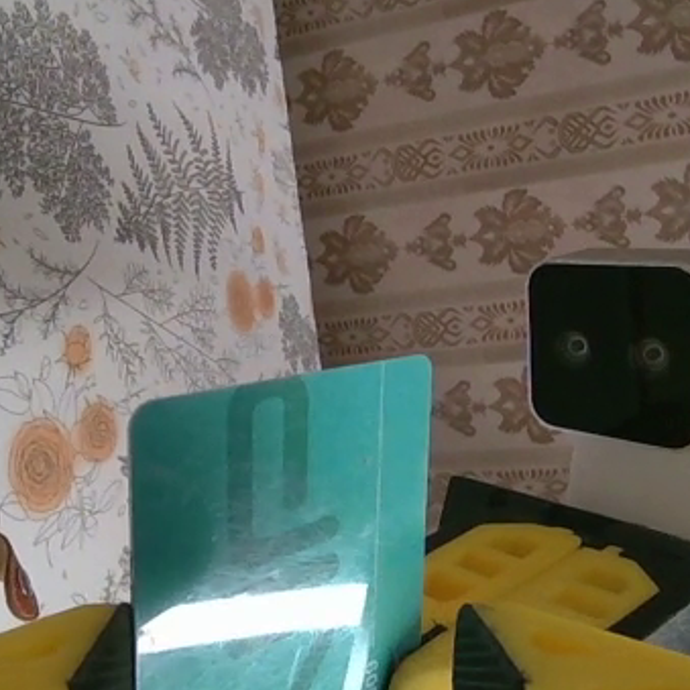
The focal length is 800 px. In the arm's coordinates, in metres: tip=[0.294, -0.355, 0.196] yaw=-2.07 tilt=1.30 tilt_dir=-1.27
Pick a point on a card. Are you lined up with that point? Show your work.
Card: at (267, 554)
Where the gripper would land if it went straight down: (225, 639)
Error right in the image ≈ 0.004 m
Error up in the image ≈ 0.010 m
Image right, in the arm's axes = (cos(yaw), sin(yaw)) = (cos(-2.07), sin(-2.07)) = (-0.479, -0.878)
Image up, in the arm's axes = (-sin(yaw), cos(yaw)) = (0.878, -0.479)
Move = error right × image right + error up × image up = 0.004 × (-0.479, -0.878) + 0.010 × (0.878, -0.479) = (0.007, -0.008) m
Target = tip + move = (0.294, -0.355) + (0.007, -0.008) = (0.301, -0.363) m
Length of the move = √(0.007² + (-0.008)²) = 0.011 m
Lined up (within 0.02 m)? 0.011 < 0.02, so yes
